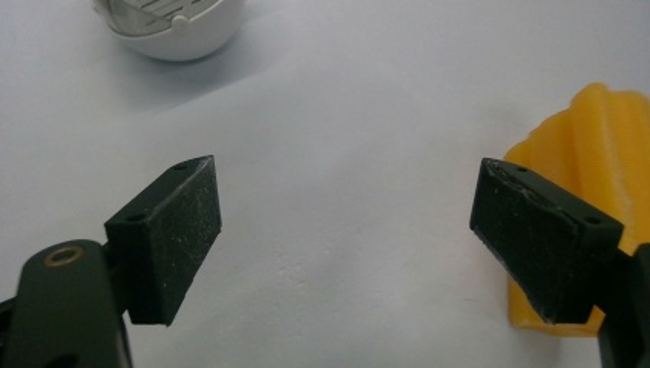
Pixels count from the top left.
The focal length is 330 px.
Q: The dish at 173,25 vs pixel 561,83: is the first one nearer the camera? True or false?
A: true
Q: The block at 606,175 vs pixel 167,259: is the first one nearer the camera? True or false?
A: false
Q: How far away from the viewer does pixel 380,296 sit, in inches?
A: ~6.8in
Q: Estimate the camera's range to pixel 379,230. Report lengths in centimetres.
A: ~18.8cm
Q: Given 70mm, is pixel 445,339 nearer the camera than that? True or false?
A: false
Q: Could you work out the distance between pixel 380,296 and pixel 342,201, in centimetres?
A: ~5.6cm
